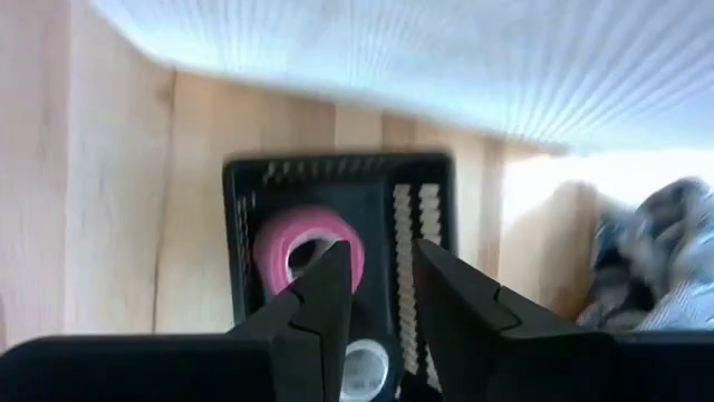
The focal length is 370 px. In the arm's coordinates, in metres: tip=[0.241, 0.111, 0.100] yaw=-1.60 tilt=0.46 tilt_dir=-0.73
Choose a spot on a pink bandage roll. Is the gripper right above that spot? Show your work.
Pink bandage roll: at (308, 223)
Going straight down, the gripper lands at: (324, 232)
Error right in the picture: about -0.008 m
Error up in the picture: about 0.005 m
Picture right, in the arm's axes = (cos(yaw), sin(yaw)) = (cos(-1.60), sin(-1.60)) = (-0.029, -1.000)
Picture up, in the arm's axes = (-sin(yaw), cos(yaw)) = (1.000, -0.029)
Move = error right * picture right + error up * picture up = -0.008 * (-0.029, -1.000) + 0.005 * (1.000, -0.029) = (0.005, 0.008) m
New position = tip + move = (0.241, 0.111) + (0.005, 0.008) = (0.246, 0.119) m
Distance to move = sqrt(0.005^2 + 0.008^2) = 0.009 m
Lined up (within 0.02 m)? 0.009 < 0.02, so yes
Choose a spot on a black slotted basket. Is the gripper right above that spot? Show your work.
Black slotted basket: at (387, 190)
Going straight down, the gripper lands at: (324, 232)
Error right in the picture: about 0.046 m
Error up in the picture: about 0.022 m
Picture right, in the arm's axes = (cos(yaw), sin(yaw)) = (cos(-1.60), sin(-1.60)) = (-0.029, -1.000)
Picture up, in the arm's axes = (-sin(yaw), cos(yaw)) = (1.000, -0.029)
Move = error right * picture right + error up * picture up = 0.046 * (-0.029, -1.000) + 0.022 * (1.000, -0.029) = (0.021, -0.047) m
New position = tip + move = (0.241, 0.111) + (0.021, -0.047) = (0.262, 0.064) m
Distance to move = sqrt(0.021^2 + (-0.047)^2) = 0.051 m
Lined up (within 0.02 m)? 0.051 >= 0.02, so no
